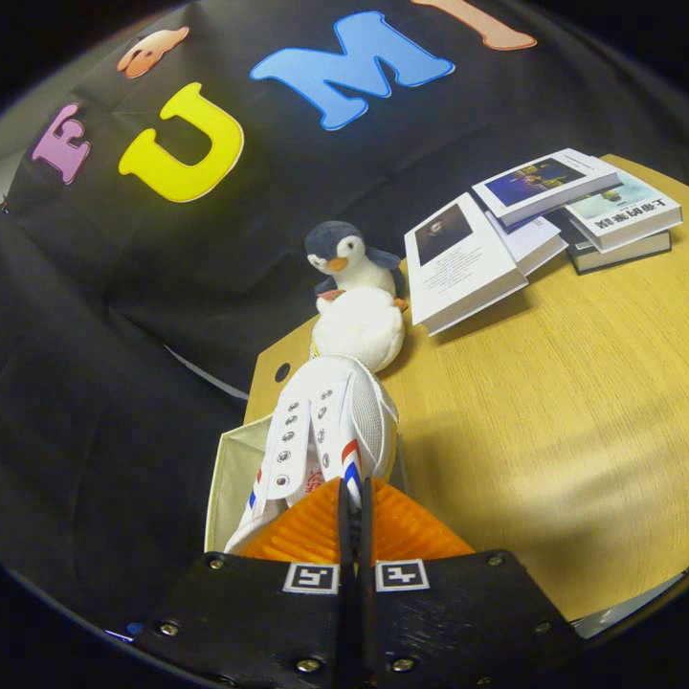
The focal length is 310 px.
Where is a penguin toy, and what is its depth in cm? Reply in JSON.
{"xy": [361, 266], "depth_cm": 52.1}
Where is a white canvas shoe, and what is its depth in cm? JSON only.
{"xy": [331, 441], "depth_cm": 15.3}
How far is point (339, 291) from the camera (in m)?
0.518
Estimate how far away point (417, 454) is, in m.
0.380
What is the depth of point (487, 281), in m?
0.349
